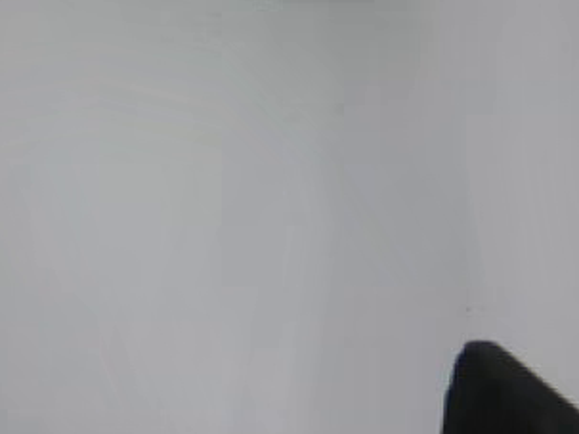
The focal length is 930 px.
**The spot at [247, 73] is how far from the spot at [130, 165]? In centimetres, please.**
8.2

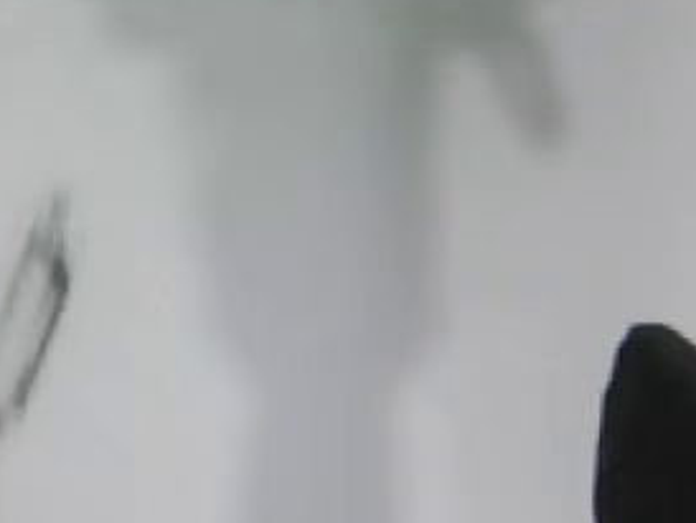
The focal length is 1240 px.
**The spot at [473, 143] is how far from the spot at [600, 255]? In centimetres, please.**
4.6

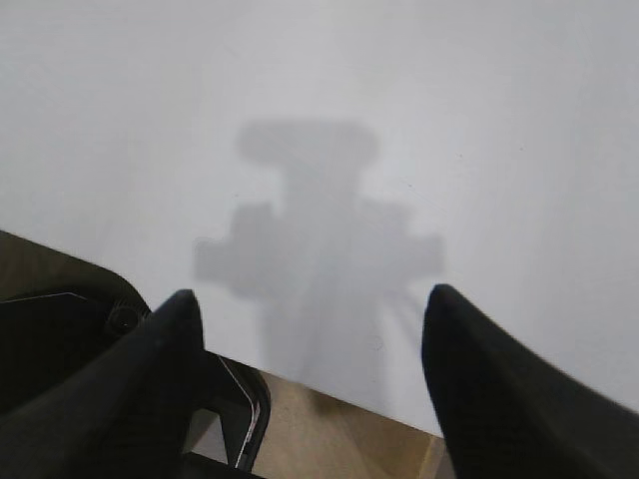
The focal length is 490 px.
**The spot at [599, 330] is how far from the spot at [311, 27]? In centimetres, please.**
25.9

